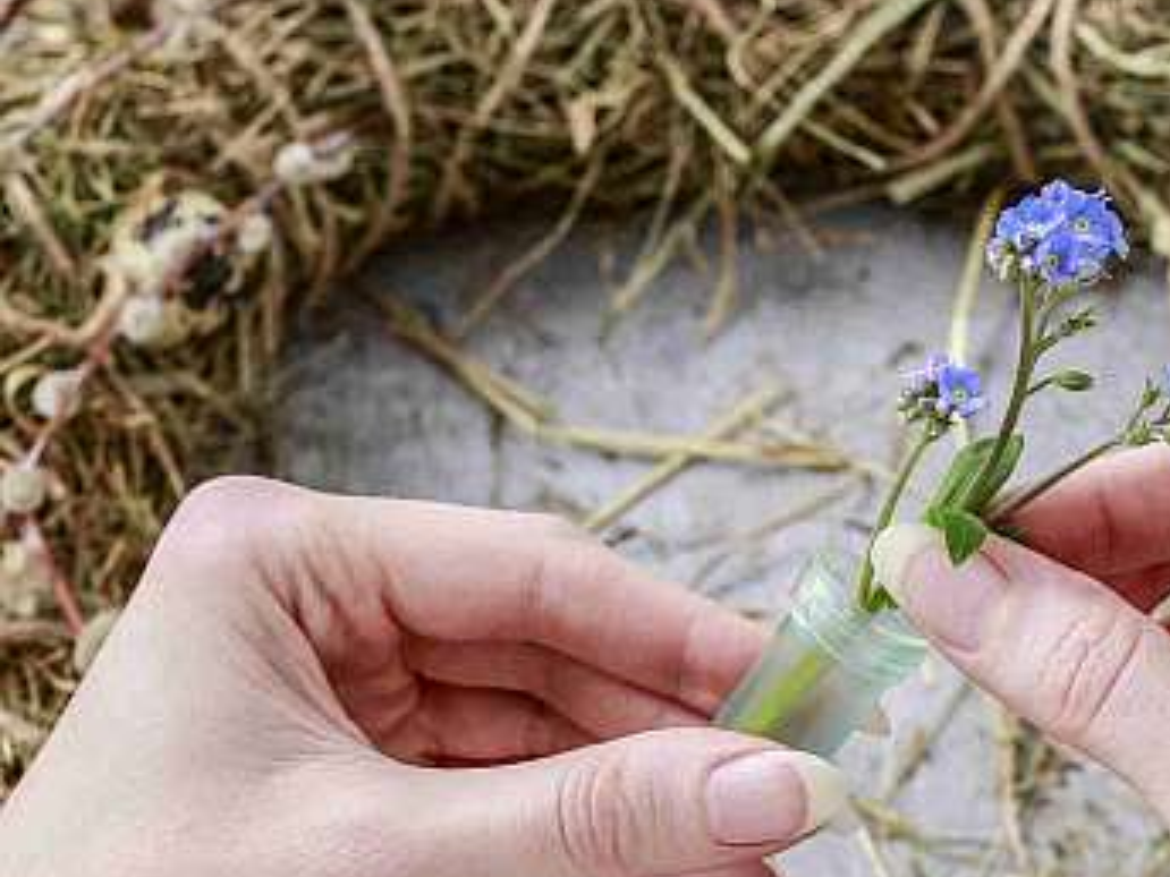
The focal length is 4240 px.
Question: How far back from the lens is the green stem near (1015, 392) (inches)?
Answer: Approximately 21.5 inches.

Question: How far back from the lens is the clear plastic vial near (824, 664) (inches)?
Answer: Approximately 23.9 inches.

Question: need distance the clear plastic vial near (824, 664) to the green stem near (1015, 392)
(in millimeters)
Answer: They're about 75 millimeters apart.

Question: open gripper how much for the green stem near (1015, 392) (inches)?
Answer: It's about 0.1 inches across.

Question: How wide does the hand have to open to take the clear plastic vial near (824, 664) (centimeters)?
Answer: Close to 1.8 centimeters.

